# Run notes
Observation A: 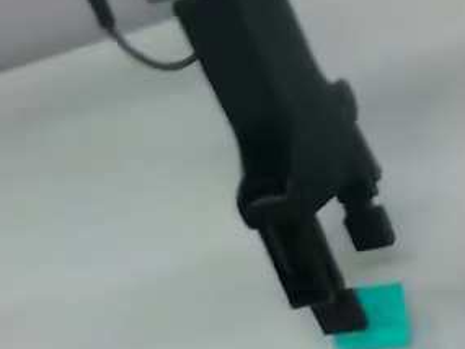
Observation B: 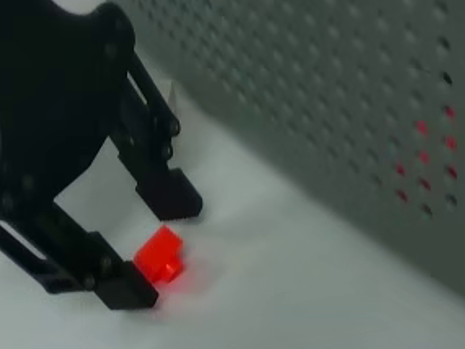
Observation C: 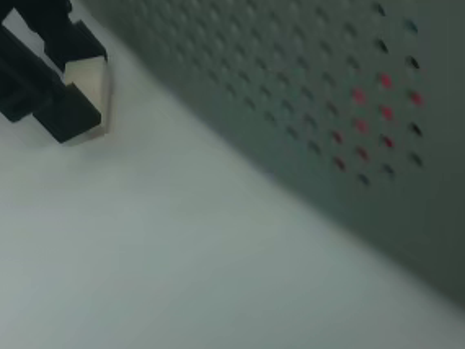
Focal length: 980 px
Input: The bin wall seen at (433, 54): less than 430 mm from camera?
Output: Yes
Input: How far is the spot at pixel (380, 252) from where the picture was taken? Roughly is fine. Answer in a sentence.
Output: The spot at pixel (380, 252) lies at roughly 309 mm from the camera.
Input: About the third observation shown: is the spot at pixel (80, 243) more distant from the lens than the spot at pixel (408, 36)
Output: Yes
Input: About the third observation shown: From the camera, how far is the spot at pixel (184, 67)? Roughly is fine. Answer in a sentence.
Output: The camera is separated from the spot at pixel (184, 67) by 350 mm.
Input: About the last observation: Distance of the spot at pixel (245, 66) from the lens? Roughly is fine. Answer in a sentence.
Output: Relative to the camera, the spot at pixel (245, 66) sits at a depth of 305 mm.
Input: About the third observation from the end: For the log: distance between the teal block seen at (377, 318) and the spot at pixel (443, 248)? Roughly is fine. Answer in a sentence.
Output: In the real scene, the teal block seen at (377, 318) and the spot at pixel (443, 248) are separated by 65 mm, point to point.
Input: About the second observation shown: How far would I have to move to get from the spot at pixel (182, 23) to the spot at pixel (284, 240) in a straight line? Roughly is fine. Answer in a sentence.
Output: The estimated distance from the spot at pixel (284, 240) to the spot at pixel (182, 23) is 92 mm.
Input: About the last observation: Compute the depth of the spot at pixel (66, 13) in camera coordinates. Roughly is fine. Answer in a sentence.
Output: The spot at pixel (66, 13) is at a depth of 378 mm.
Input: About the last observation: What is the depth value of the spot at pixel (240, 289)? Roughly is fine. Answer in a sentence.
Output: The range from the camera to the spot at pixel (240, 289) is 314 mm.
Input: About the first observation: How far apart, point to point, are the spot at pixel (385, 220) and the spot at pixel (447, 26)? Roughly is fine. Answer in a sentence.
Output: distance from the spot at pixel (385, 220) to the spot at pixel (447, 26) is roughly 233 mm
